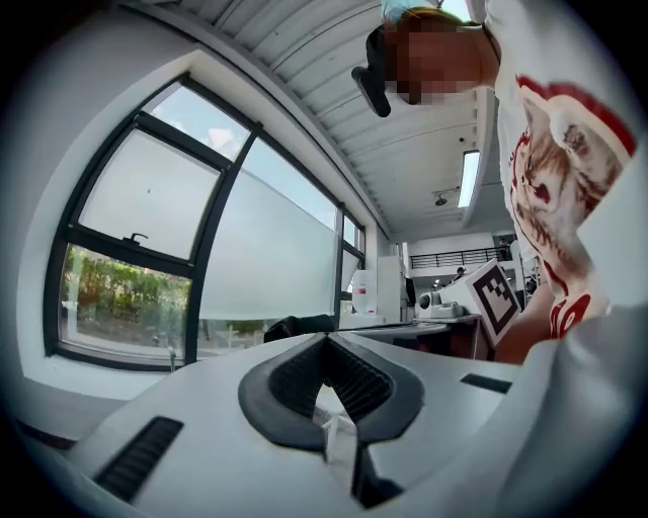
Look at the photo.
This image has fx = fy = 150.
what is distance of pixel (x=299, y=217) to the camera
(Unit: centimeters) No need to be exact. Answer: The depth of pixel (x=299, y=217) is 184 centimeters.
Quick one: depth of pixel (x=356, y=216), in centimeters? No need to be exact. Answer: Pixel (x=356, y=216) sits 322 centimeters from the camera.
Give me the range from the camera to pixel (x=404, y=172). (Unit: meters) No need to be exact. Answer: Measured from the camera, pixel (x=404, y=172) is 2.28 meters away.
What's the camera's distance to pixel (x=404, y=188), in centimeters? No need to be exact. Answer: Pixel (x=404, y=188) has a depth from the camera of 266 centimeters.
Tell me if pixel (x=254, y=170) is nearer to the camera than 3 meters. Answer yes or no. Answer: Yes.
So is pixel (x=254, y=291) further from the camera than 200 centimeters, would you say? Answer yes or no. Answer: No.
